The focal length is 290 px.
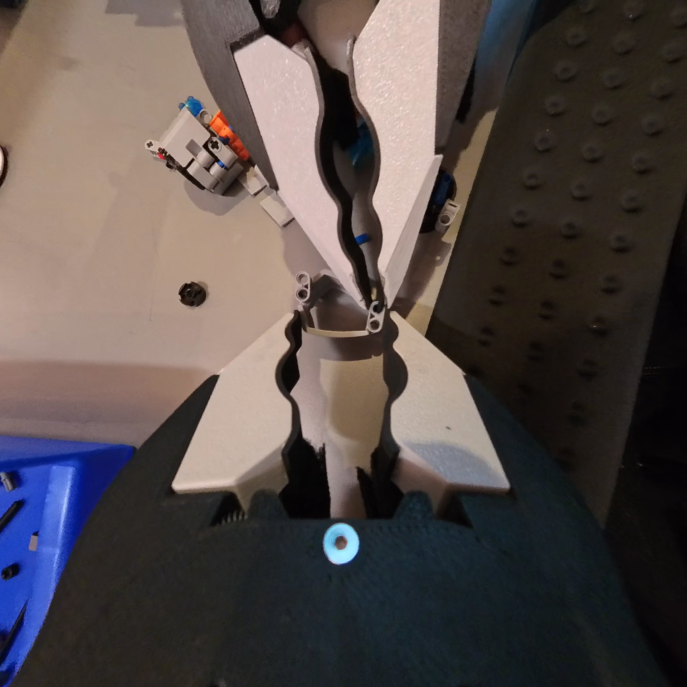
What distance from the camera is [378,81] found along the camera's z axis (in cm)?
8.9

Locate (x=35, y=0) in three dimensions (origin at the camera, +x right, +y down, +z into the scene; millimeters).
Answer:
(-260, -289, 243)

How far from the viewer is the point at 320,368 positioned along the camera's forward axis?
0.171m

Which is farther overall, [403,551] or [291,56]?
[291,56]

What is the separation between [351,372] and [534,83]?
0.188 meters

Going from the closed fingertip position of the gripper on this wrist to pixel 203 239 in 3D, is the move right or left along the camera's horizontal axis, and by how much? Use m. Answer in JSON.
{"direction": "left", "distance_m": 0.094}

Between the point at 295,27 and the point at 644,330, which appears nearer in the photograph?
the point at 295,27

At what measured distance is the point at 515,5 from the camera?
18.7 cm

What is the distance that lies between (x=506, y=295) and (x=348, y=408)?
4.01 inches

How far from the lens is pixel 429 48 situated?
83 mm

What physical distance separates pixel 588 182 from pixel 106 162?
1.015ft

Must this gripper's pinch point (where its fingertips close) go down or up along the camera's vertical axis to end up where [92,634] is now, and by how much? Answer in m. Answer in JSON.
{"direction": "down", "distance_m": 0.056}

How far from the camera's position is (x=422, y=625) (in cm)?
4.1

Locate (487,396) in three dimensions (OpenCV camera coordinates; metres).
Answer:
(0.042, 0.016, 0.084)

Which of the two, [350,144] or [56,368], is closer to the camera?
[350,144]

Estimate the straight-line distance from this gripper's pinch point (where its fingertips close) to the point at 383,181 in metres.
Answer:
0.066

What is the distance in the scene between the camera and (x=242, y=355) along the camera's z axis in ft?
0.333

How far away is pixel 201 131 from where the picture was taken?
0.160 metres

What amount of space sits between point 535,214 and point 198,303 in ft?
0.653

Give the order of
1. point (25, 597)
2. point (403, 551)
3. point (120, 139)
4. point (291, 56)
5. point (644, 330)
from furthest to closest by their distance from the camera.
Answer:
1. point (120, 139)
2. point (25, 597)
3. point (644, 330)
4. point (291, 56)
5. point (403, 551)

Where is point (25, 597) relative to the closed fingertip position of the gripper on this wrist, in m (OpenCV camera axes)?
(-0.189, 0.166, 0.020)

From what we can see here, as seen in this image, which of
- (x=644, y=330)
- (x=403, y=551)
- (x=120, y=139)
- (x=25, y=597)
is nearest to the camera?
(x=403, y=551)

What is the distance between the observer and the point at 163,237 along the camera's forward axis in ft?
0.646

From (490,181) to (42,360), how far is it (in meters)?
0.303

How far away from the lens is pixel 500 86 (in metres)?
0.181

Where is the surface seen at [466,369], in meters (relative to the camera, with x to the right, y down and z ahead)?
(0.061, 0.013, 0.142)

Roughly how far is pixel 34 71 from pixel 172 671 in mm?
397
